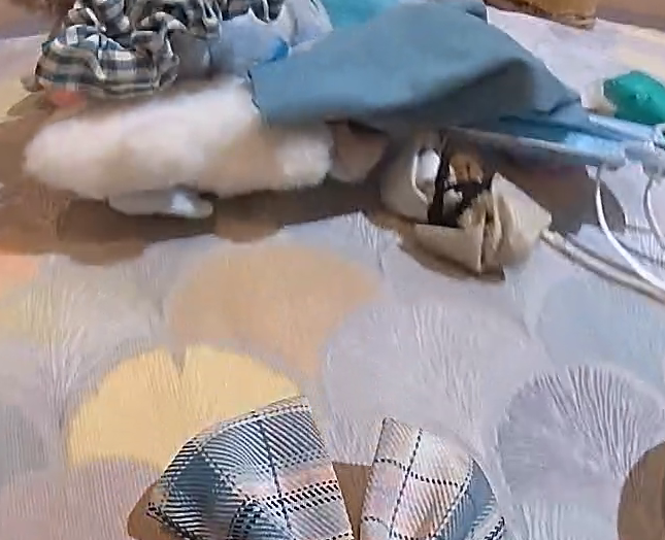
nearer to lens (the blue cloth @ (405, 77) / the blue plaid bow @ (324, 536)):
The blue plaid bow.
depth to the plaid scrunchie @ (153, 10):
0.160 m.
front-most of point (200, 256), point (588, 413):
Point (588, 413).
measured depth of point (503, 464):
0.141 m.
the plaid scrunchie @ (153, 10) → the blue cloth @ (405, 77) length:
0.072 m.
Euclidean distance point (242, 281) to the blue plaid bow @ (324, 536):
0.094 m.
